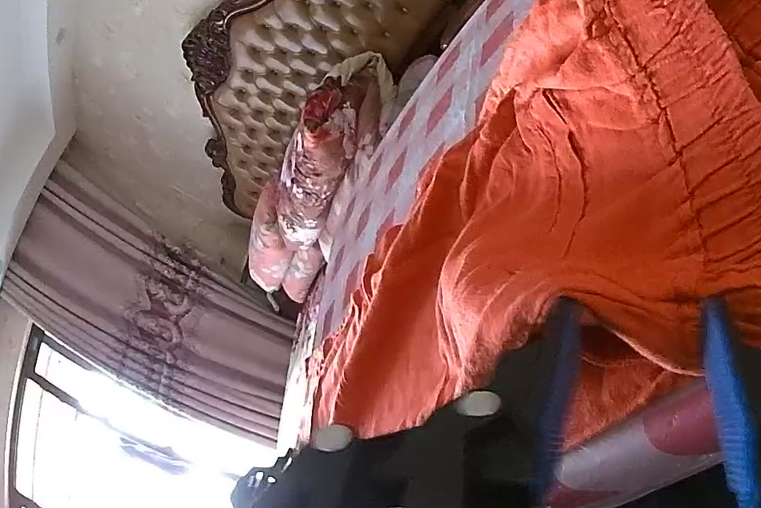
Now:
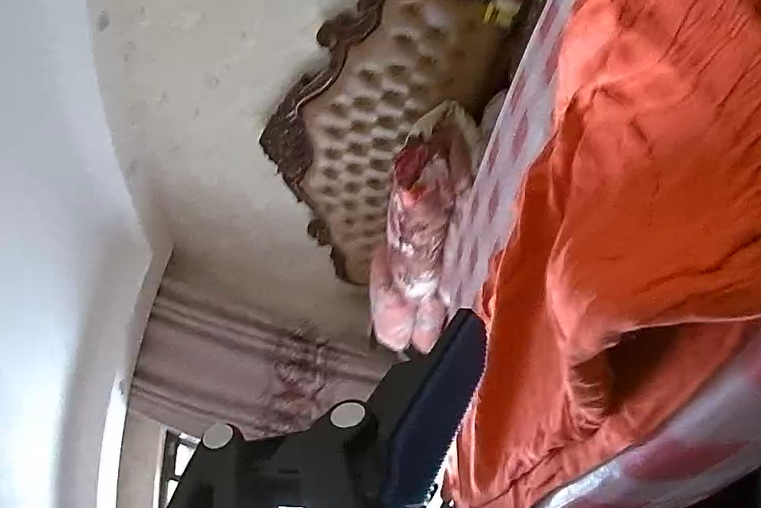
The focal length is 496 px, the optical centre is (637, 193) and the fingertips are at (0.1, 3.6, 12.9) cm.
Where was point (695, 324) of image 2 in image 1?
[603, 369]
